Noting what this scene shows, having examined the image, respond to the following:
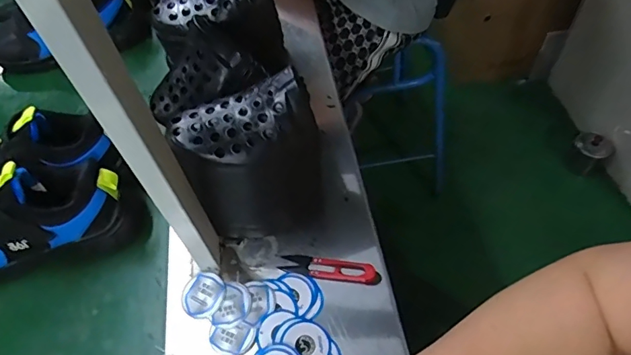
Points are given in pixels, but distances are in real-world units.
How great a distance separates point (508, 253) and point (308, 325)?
4.281 ft

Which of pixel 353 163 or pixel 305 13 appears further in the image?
pixel 305 13

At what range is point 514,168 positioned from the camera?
1509mm

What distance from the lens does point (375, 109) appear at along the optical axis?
64.28 inches

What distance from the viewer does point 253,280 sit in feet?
1.64

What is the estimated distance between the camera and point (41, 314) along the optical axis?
53.1 centimetres

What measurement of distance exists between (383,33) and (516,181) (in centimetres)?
89.2

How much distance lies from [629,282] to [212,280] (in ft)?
1.24

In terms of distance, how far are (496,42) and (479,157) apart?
0.45 m

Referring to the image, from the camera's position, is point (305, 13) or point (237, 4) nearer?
point (237, 4)

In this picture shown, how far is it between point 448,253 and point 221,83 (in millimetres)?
1346

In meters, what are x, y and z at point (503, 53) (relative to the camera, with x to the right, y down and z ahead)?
(0.690, -0.455, 1.695)

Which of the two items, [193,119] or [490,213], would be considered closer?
[193,119]

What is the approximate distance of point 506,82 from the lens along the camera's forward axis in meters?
1.78

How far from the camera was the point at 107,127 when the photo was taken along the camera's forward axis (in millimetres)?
314

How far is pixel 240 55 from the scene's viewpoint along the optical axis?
475 millimetres

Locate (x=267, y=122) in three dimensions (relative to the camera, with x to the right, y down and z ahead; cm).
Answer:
(-4.5, -5.2, 43.7)

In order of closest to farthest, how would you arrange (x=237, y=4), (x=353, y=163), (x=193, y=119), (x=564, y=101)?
(x=193, y=119) → (x=237, y=4) → (x=353, y=163) → (x=564, y=101)

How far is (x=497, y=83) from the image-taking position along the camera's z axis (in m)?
1.79

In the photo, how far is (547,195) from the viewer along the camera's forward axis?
1.47m

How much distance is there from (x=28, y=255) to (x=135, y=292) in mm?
131

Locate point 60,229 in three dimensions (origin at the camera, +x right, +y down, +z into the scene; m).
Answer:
(-0.283, 0.058, 0.514)

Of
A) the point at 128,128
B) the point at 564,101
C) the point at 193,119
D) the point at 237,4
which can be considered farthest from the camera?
the point at 564,101
